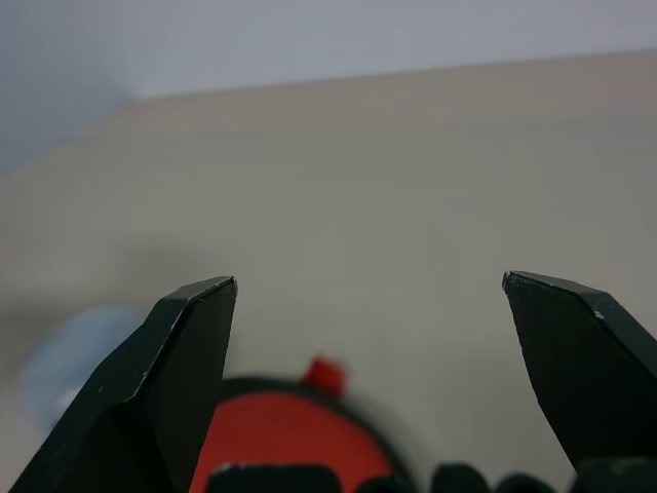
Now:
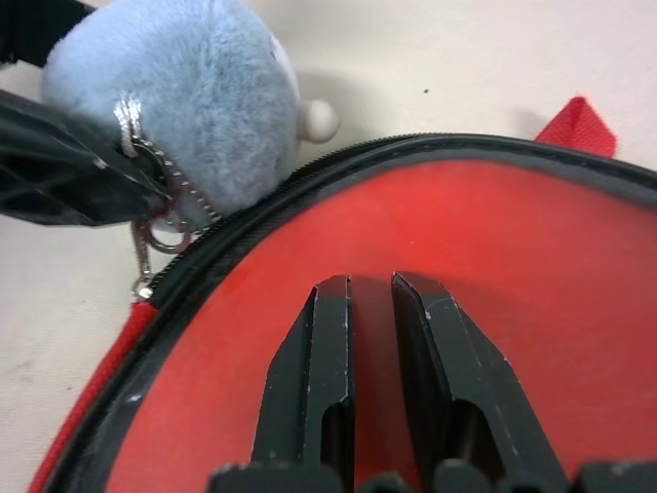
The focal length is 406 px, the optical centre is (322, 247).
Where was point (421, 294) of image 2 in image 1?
on the gripper
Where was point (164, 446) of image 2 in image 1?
out of view
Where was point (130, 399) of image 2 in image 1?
out of view
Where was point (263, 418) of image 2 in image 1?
on the gripper
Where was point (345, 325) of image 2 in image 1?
on the gripper
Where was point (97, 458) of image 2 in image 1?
out of view
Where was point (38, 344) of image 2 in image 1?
out of view
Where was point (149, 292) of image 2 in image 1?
out of view
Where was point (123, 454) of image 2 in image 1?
out of view
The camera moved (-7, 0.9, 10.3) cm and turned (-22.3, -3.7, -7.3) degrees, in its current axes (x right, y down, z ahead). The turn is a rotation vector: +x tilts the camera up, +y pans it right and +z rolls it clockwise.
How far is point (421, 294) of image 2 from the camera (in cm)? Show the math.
Same point in image 1: it moves with the camera, so can't triangulate
Depth by eye ≈ 8.1 cm
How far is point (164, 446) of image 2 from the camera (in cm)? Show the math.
Same point in image 1: out of view, so can't triangulate
Depth by eye ≈ 9.5 cm
